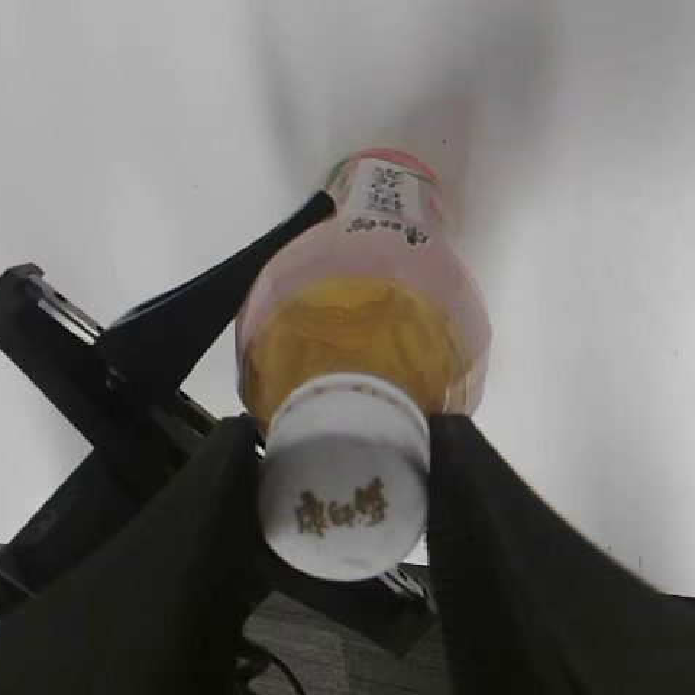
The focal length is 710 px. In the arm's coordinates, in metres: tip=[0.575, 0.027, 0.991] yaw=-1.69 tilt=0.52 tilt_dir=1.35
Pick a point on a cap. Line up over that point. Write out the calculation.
Cap: pixel (345, 497)
Where the gripper would land: (345, 470)
Gap right in the image: about 0.005 m
Gap up in the image: about 0.003 m
Image right, in the arm's axes = (cos(yaw), sin(yaw)) = (cos(-1.69), sin(-1.69)) = (-0.119, -0.993)
Image up, in the arm's axes = (-sin(yaw), cos(yaw)) = (0.993, -0.119)
Move = gap right * image right + gap up * image up = 0.005 * (-0.119, -0.993) + 0.003 * (0.993, -0.119) = (0.002, -0.005) m
New position = tip + move = (0.575, 0.027) + (0.002, -0.005) = (0.577, 0.022) m
Length of the move = sqrt(0.002^2 + (-0.005)^2) = 0.005 m
Lined up before the move (within 0.02 m)? 0.005 < 0.02, so yes
